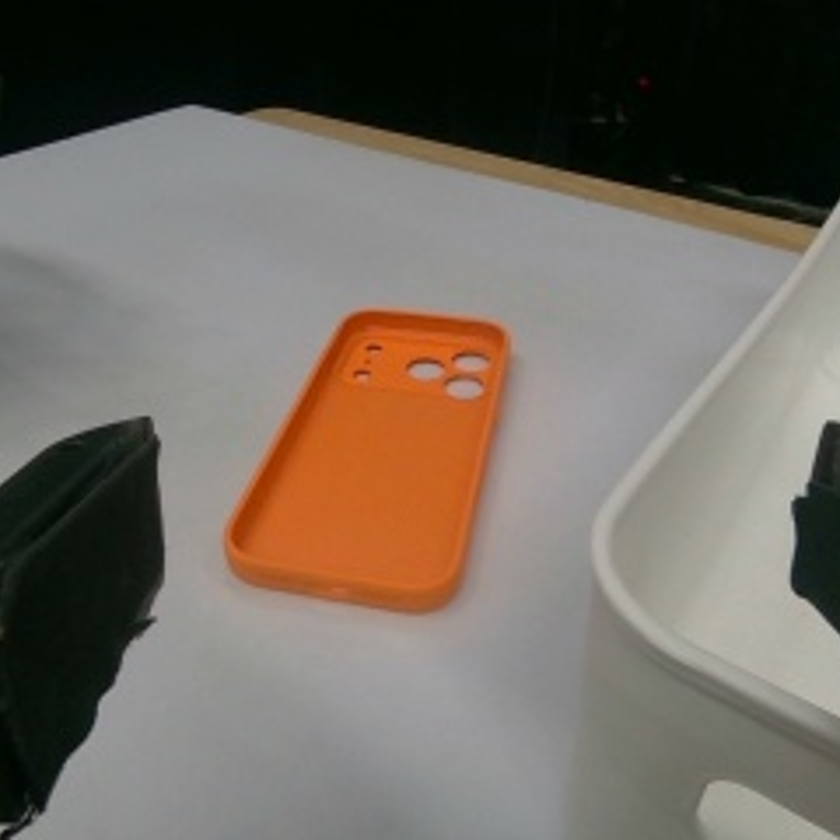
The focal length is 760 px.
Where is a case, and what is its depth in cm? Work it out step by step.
Position in the image: (372, 460)
Endpoints: (282, 433), (480, 479)
Size in the image = sqrt((480 - 282)^2 + (479 - 433)^2) = 203 px
Physical size: about 7.7 cm
Distance = focal length * physical size / size in the image = 760 * 7.7 / 203 = 28.8 cm
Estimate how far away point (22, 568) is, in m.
0.064
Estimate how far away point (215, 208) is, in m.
0.481
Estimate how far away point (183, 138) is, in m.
0.604
